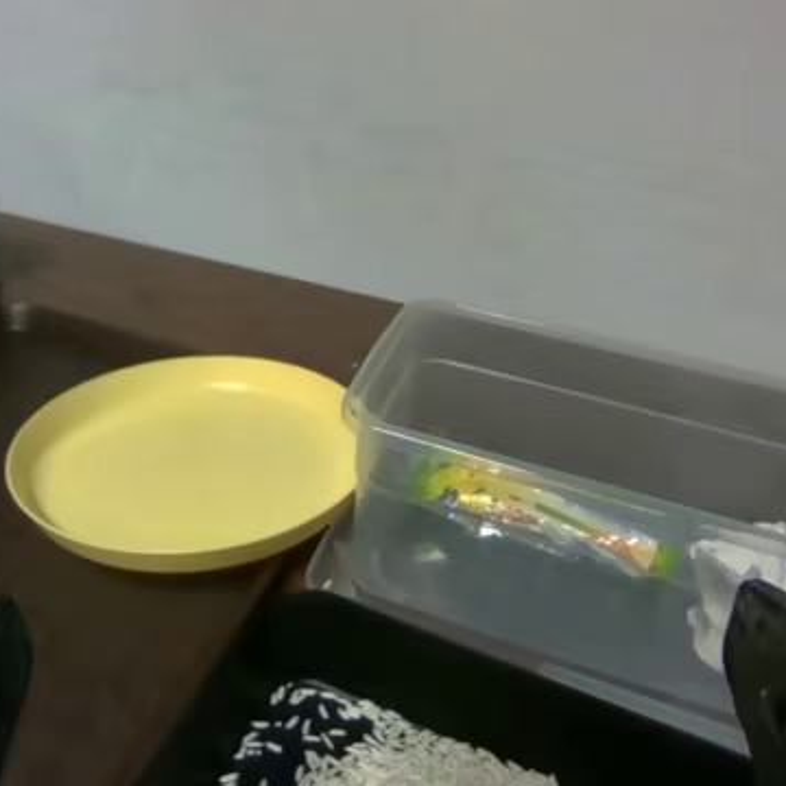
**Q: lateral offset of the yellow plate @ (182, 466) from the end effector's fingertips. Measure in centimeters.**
Left by 10.0 cm.

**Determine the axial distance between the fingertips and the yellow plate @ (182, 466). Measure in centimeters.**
26.1 cm.

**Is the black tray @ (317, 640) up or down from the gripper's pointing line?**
Down.

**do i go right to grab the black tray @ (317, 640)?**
Nope.

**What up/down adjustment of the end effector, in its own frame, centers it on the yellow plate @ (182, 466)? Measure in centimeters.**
Down by 12.6 cm.

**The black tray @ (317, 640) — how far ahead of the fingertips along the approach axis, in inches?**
5.7 in.

